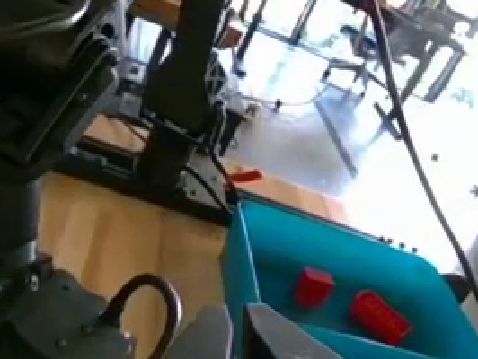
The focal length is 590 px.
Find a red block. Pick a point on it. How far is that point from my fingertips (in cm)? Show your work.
Where the fingertips would meet: at (249, 336), depth ≈ 10.9 cm
Red block: at (385, 323), depth ≈ 62.0 cm
Ahead = object depth - fingertip depth = 62.0 - 10.9 = 51.1 cm
Right of the fingertips ≈ 19.4 cm
Down from the fingertips ≈ 7.4 cm
Straight-line distance = √(ahead² + right² + down²) = √(51.1² + 19.4² + 7.4²) = 55.2 cm
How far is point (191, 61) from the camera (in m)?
0.559
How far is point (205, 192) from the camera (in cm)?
70.5
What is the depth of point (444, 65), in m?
4.208
